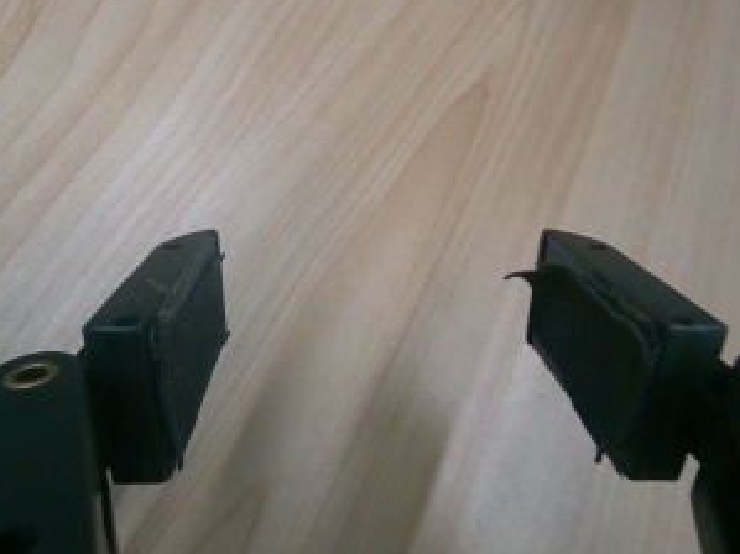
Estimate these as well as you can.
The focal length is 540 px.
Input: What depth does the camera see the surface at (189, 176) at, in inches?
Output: 5.8
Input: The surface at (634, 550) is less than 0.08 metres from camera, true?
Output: No.
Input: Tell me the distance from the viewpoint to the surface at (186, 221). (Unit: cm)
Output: 14.0
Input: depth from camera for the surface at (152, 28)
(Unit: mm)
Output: 169
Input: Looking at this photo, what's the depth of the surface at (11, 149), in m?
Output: 0.141
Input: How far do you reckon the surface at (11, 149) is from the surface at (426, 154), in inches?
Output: 4.6
